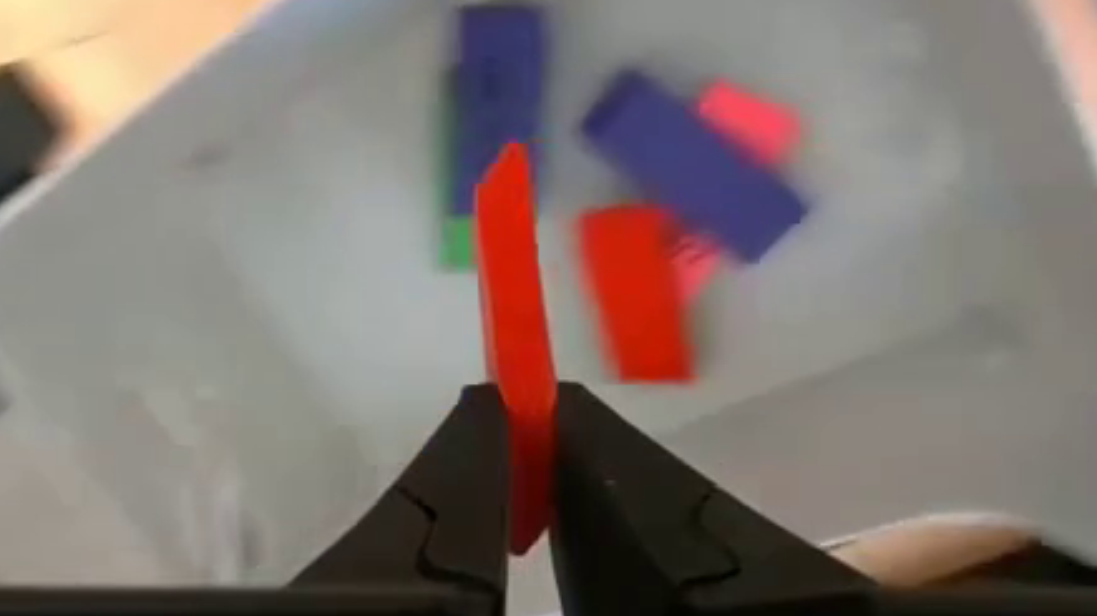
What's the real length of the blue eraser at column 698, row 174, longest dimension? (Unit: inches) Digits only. 2.0
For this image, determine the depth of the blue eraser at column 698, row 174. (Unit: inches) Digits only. 7.1
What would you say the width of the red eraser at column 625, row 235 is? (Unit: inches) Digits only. 0.7
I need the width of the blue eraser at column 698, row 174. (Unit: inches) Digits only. 0.8
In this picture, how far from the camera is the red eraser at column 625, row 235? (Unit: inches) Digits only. 7.5
